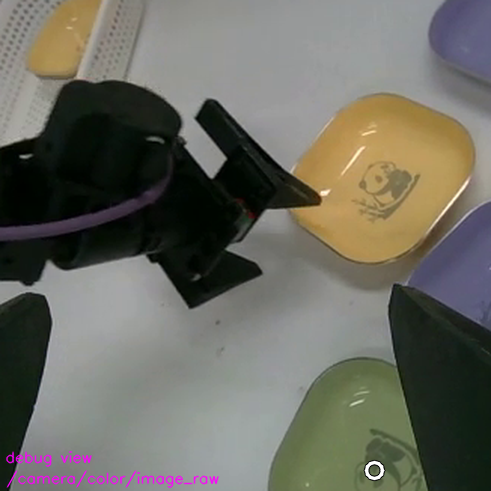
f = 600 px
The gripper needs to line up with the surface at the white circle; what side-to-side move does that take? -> 10.1 centimetres right
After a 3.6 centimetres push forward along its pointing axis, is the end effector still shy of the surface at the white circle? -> Yes
